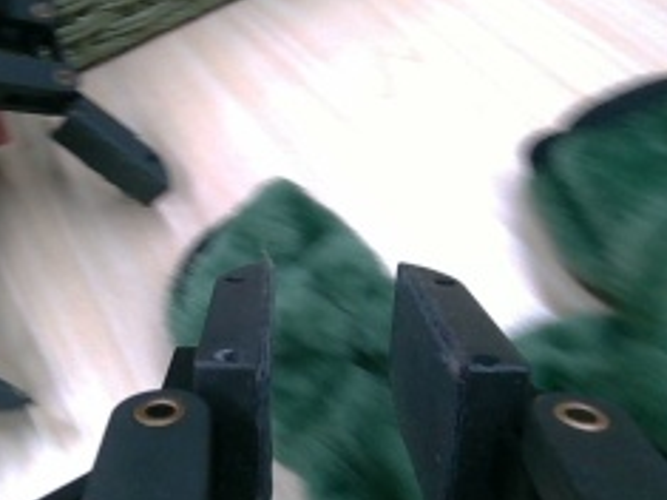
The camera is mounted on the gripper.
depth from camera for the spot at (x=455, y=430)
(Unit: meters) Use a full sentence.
Relative to the camera, the spot at (x=455, y=430) sits at a depth of 0.074 m.
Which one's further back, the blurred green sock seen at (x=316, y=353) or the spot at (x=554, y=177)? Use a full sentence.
Out of the blurred green sock seen at (x=316, y=353) and the spot at (x=554, y=177), the one further from the camera is the spot at (x=554, y=177).
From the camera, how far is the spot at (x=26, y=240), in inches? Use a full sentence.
The spot at (x=26, y=240) appears at a camera distance of 8.4 in.
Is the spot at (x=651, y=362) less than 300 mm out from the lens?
yes
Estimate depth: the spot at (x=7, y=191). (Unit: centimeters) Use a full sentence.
The spot at (x=7, y=191) appears at a camera distance of 22.8 cm.
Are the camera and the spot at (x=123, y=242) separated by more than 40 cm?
no
